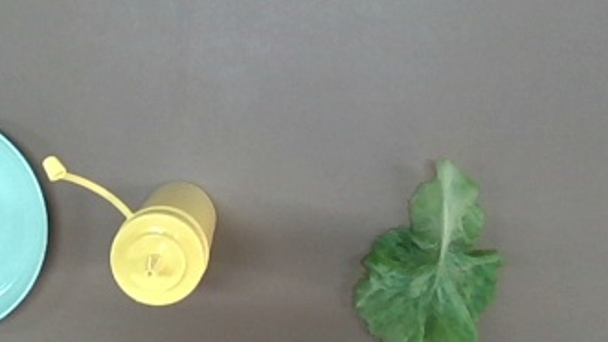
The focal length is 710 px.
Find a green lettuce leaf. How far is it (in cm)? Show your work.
Pixel: (427, 287)
Edge pixels: (377, 239), (494, 281)
Apparent size = √((494 − 377)² + (281 − 239)²) = 124 px
Physical size ≈ 10.6 cm
Distance = focal length × physical size ÷ apparent size = 710 × 10.6 ÷ 124 = 60.7 cm
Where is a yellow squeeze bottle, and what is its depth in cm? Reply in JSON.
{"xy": [160, 247], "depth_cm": 45.0}
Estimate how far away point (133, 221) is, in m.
0.452
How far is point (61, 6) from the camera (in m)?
0.610
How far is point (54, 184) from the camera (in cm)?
62.6
